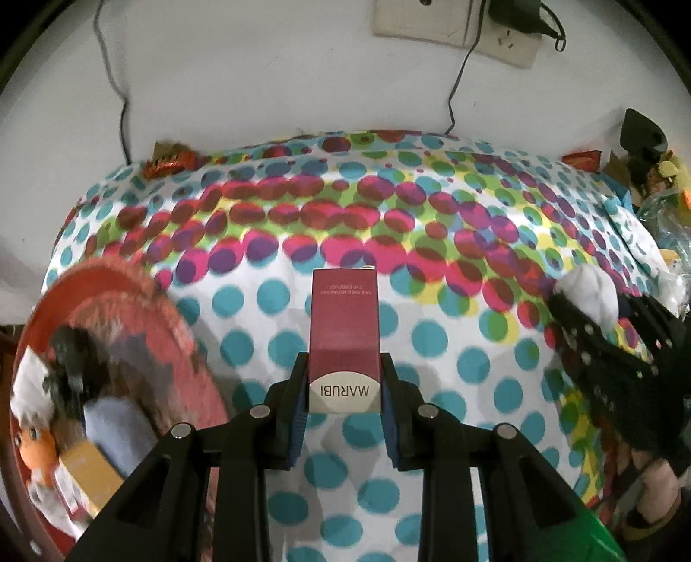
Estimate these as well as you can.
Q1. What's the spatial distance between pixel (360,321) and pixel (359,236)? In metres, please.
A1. about 0.104 m

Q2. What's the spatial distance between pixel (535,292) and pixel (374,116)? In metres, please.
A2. about 0.279 m

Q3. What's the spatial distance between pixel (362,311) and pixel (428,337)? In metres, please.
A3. about 0.073 m

